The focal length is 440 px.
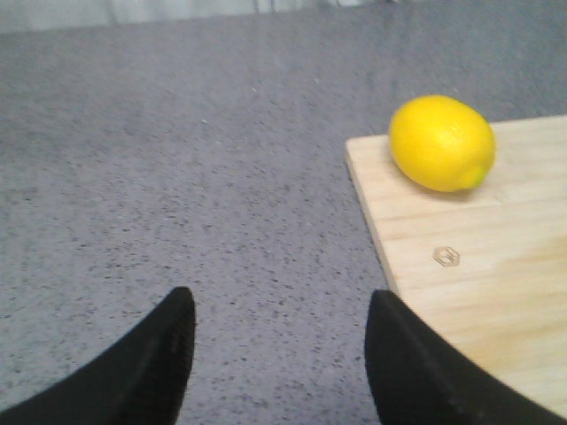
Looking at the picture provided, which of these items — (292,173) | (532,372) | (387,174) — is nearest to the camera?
(532,372)

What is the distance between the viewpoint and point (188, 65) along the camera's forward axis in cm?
52.0

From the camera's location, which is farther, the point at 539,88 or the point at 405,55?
the point at 405,55

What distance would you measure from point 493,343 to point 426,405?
0.689ft

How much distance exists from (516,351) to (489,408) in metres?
0.220

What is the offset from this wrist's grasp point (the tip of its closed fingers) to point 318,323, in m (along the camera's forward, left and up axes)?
(0.170, -0.023, -0.051)

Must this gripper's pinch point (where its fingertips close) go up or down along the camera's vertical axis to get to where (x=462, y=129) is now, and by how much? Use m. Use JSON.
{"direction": "up", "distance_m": 0.078}

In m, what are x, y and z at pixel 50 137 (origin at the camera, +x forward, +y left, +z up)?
(0.429, 0.228, 0.056)

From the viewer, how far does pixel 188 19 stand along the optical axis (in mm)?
607

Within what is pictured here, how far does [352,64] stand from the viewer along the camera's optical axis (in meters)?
0.511

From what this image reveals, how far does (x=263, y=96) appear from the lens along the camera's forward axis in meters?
0.470

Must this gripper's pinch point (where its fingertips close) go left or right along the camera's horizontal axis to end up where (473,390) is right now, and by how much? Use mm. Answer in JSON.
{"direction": "right", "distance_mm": 31}

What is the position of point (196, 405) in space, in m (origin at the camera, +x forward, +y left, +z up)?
(0.253, 0.050, -0.121)

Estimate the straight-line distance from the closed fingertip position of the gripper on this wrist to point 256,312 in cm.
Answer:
18.4

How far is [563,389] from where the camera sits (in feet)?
0.777

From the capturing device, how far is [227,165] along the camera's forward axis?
0.395 meters

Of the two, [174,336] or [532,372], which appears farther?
[532,372]

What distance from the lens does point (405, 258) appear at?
0.977ft

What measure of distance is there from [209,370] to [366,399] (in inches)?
3.71

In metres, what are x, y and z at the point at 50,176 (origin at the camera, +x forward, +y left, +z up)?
(0.390, 0.207, 0.016)

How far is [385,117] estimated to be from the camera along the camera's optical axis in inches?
17.29

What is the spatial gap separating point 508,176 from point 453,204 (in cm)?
6.0

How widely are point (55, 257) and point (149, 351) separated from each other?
0.290 m

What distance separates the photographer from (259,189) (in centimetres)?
37.3

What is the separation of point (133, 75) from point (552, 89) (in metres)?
0.457

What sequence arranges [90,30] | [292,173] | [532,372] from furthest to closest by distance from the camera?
[90,30] > [292,173] > [532,372]

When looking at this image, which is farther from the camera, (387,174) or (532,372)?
(387,174)
